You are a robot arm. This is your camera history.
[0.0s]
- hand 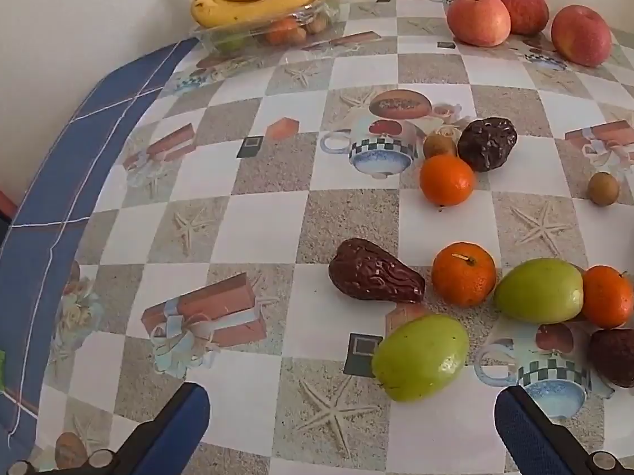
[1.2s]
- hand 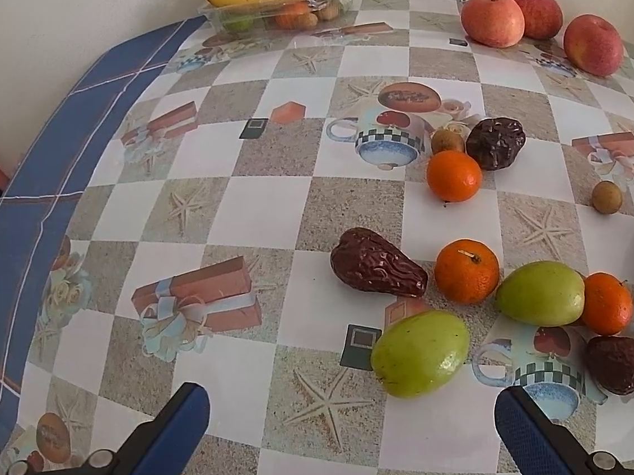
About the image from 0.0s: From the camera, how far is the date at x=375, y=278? Roughly 18.1 centimeters from the viewpoint.
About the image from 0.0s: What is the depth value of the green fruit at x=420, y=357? Its depth is about 15.1 centimeters.
